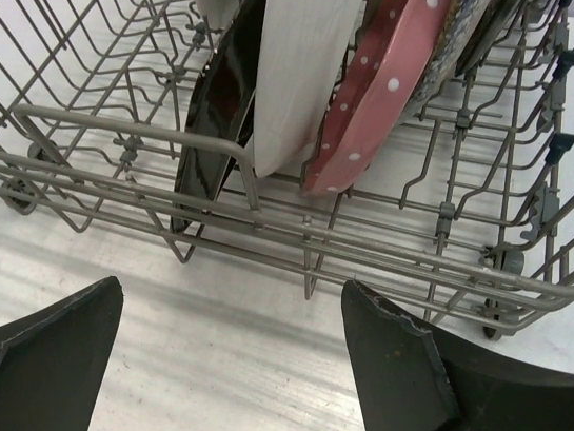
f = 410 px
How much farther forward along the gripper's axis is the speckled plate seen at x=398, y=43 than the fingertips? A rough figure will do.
14 centimeters forward.
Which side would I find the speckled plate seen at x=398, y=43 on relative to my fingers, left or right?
Right, as far as I can tell.
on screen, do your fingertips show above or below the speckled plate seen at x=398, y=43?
The fingertips appear below the speckled plate seen at x=398, y=43 in the photo.
